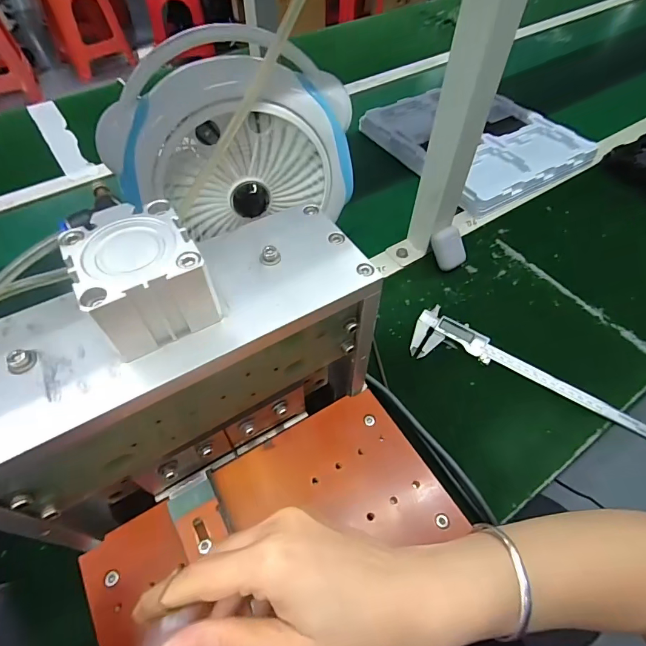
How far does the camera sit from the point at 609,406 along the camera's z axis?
1.417 feet

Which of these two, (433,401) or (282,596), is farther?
(433,401)

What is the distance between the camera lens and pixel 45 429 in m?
0.17

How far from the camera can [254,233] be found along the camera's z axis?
0.24m

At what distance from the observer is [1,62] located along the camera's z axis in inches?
79.93

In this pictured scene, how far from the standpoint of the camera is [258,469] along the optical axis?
293 millimetres

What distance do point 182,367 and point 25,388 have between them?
69 mm

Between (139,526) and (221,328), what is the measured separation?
0.544 ft

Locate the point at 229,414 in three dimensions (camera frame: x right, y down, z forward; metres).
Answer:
(-0.057, 0.056, 0.247)

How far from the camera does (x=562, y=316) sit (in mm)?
503

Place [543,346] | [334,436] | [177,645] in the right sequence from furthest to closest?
[543,346], [334,436], [177,645]

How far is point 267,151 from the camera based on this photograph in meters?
0.40

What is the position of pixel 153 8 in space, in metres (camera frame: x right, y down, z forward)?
(-0.946, -1.751, 2.238)

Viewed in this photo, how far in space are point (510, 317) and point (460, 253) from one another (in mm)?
106

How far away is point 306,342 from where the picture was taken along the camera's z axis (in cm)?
23.9

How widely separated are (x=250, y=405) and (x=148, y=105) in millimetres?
289

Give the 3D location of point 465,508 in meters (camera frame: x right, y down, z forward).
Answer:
(0.132, 0.173, 0.374)

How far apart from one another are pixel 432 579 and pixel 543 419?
0.977 feet

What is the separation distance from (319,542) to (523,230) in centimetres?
61.2

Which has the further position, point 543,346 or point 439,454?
point 543,346

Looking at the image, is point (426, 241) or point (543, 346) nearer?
point (543, 346)

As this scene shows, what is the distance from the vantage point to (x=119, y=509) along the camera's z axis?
276mm

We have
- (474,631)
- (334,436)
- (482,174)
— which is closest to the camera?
(474,631)
